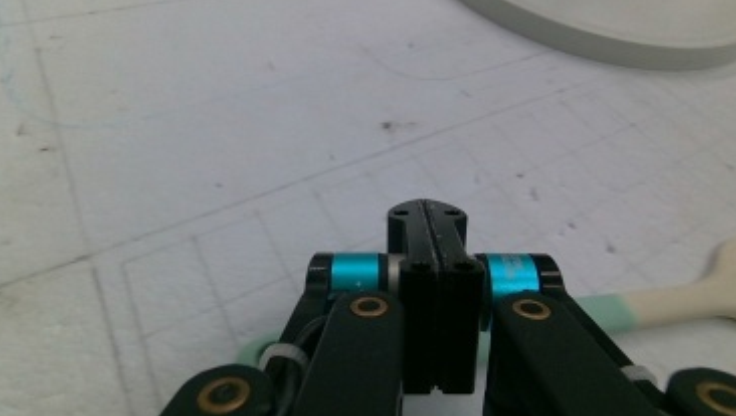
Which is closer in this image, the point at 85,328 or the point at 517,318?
the point at 517,318

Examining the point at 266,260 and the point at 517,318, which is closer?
the point at 517,318

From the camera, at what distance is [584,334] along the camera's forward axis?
0.207 feet

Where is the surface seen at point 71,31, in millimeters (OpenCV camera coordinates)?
(-123, -73, 185)

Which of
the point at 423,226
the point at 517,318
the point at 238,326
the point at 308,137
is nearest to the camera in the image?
the point at 517,318

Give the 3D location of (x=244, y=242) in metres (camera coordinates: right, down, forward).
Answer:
(-0.037, 0.010, 0.130)

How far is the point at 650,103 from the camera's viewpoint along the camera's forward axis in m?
0.195

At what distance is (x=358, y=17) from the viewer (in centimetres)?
21.4

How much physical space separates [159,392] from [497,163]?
0.128 metres

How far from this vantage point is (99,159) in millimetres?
145

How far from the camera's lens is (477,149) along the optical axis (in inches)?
6.49

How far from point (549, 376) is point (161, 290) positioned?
10.2 cm

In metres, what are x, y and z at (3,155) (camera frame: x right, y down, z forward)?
(-0.116, -0.017, 0.142)

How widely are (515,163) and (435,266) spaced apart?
3.86 inches

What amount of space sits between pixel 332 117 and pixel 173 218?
2.69 inches

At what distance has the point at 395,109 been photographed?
0.174 m

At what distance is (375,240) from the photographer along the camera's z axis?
5.33 inches

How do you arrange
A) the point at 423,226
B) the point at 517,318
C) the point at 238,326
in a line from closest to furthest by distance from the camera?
the point at 517,318, the point at 423,226, the point at 238,326

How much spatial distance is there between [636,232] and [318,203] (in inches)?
4.30

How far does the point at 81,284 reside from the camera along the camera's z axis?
118 mm

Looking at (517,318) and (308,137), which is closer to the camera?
(517,318)

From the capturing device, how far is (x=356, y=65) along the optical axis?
19.0 cm

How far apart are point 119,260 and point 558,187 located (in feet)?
0.473
